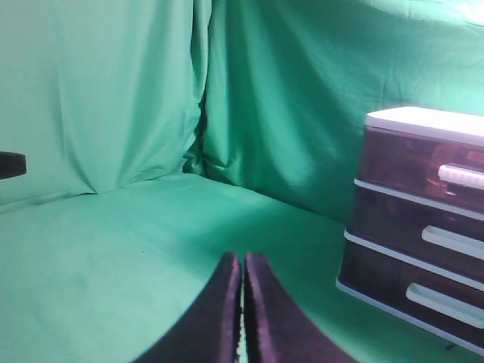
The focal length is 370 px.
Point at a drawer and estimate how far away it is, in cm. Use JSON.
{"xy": [437, 234], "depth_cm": 49.0}
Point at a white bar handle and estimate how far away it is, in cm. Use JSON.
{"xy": [463, 311], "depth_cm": 47.1}
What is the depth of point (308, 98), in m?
0.851
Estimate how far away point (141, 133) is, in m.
0.974
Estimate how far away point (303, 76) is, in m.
0.850
